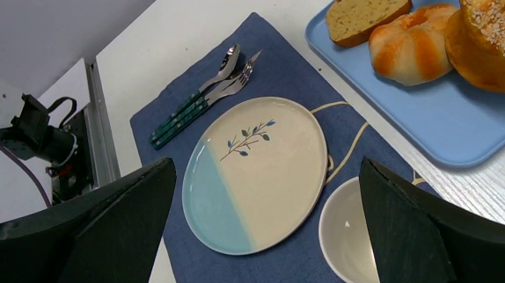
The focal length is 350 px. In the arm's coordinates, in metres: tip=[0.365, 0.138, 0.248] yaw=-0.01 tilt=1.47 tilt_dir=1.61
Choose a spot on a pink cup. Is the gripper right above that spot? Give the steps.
Pink cup: pixel (343, 229)
Going straight down, the gripper lands at: (364, 248)
Offset right in the image ≈ -0.010 m
Offset up in the image ≈ 0.012 m
Image right, in the arm's axes = (cos(yaw), sin(yaw)) = (cos(-0.01), sin(-0.01)) = (1.000, -0.010)
Image up, in the arm's axes = (-sin(yaw), cos(yaw)) = (0.010, 1.000)
Move = offset right · image right + offset up · image up = -0.010 · (1.000, -0.010) + 0.012 · (0.010, 1.000) = (-0.010, 0.012) m
Goal = tip + move = (0.365, 0.138) + (-0.010, 0.012) = (0.355, 0.150) m
Length of the move = √((-0.010)² + 0.012²) = 0.016 m
Lined up (within 0.02 m)? 0.016 < 0.02, so yes
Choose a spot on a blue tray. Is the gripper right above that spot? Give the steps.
Blue tray: pixel (458, 122)
Going straight down, the gripper lands at: (364, 248)
Offset right in the image ≈ 0.099 m
Offset up in the image ≈ 0.126 m
Image right, in the arm's axes = (cos(yaw), sin(yaw)) = (cos(-0.01), sin(-0.01)) = (1.000, -0.010)
Image up, in the arm's axes = (-sin(yaw), cos(yaw)) = (0.010, 1.000)
Move = offset right · image right + offset up · image up = 0.099 · (1.000, -0.010) + 0.126 · (0.010, 1.000) = (0.100, 0.125) m
Goal = tip + move = (0.365, 0.138) + (0.100, 0.125) = (0.465, 0.263) m
Length of the move = √(0.100² + 0.125²) = 0.160 m
Lined up (within 0.02 m)? 0.160 ≥ 0.02, so no
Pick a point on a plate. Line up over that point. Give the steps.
Plate: pixel (255, 175)
Going straight down, the gripper lands at: (364, 248)
Offset right in the image ≈ -0.138 m
Offset up in the image ≈ 0.115 m
Image right, in the arm's axes = (cos(yaw), sin(yaw)) = (cos(-0.01), sin(-0.01)) = (1.000, -0.010)
Image up, in the arm's axes = (-sin(yaw), cos(yaw)) = (0.010, 1.000)
Move = offset right · image right + offset up · image up = -0.138 · (1.000, -0.010) + 0.115 · (0.010, 1.000) = (-0.137, 0.116) m
Goal = tip + move = (0.365, 0.138) + (-0.137, 0.116) = (0.228, 0.254) m
Length of the move = √((-0.137)² + 0.116²) = 0.180 m
Lined up before the move (within 0.02 m)? 0.180 ≥ 0.02, so no
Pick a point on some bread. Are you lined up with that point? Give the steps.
Bread: pixel (380, 1)
Going straight down, the gripper lands at: (364, 248)
Offset right in the image ≈ 0.053 m
Offset up in the image ≈ 0.309 m
Image right, in the arm's axes = (cos(yaw), sin(yaw)) = (cos(-0.01), sin(-0.01)) = (1.000, -0.010)
Image up, in the arm's axes = (-sin(yaw), cos(yaw)) = (0.010, 1.000)
Move = offset right · image right + offset up · image up = 0.053 · (1.000, -0.010) + 0.309 · (0.010, 1.000) = (0.056, 0.308) m
Goal = tip + move = (0.365, 0.138) + (0.056, 0.308) = (0.421, 0.446) m
Length of the move = √(0.056² + 0.308²) = 0.313 m
Lined up (within 0.02 m)? 0.313 ≥ 0.02, so no
